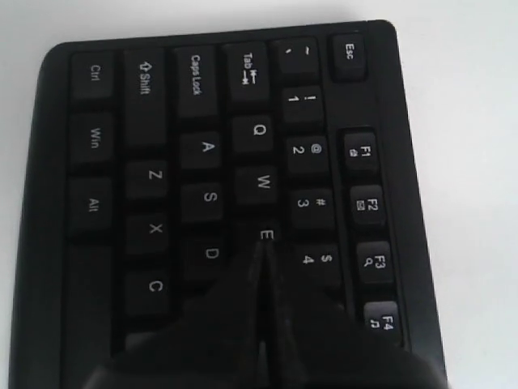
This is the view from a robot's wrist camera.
With depth held fixed, what translation aligns the gripper with the keyboard near (180, 150)? Tell me briefly.
Just 29 millimeters to the left and 34 millimeters up.
How far does the hand have to reach forward to get level with the keyboard near (180, 150)? Tell me briefly.
35 millimeters from the fingertips.
